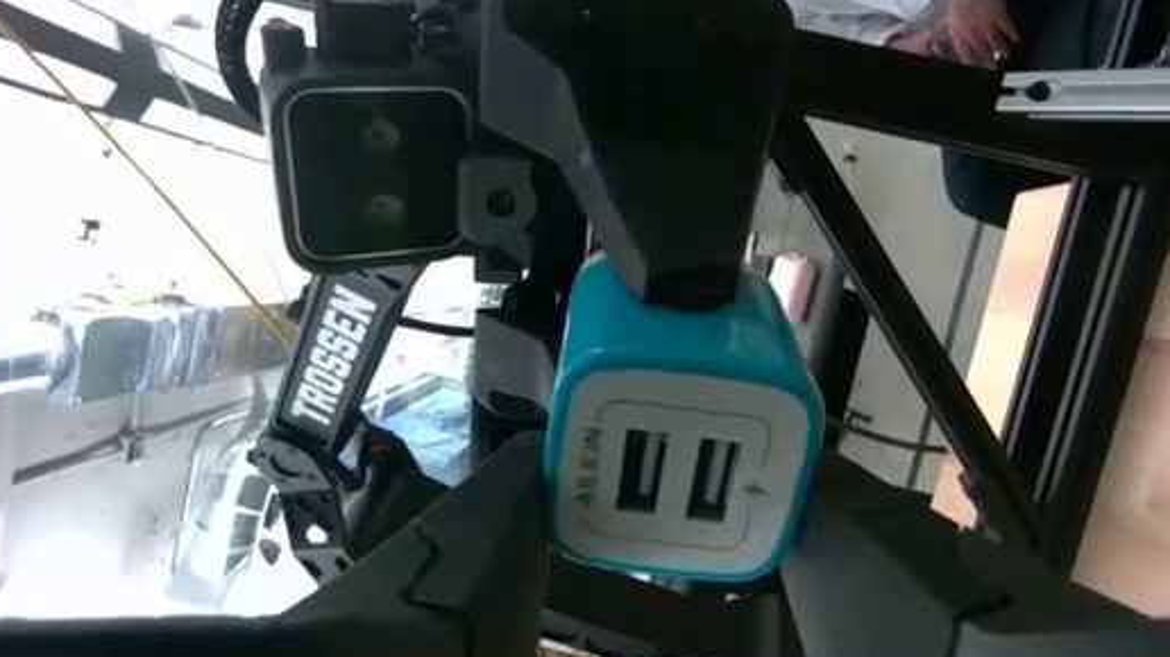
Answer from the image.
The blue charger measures three centimetres across.
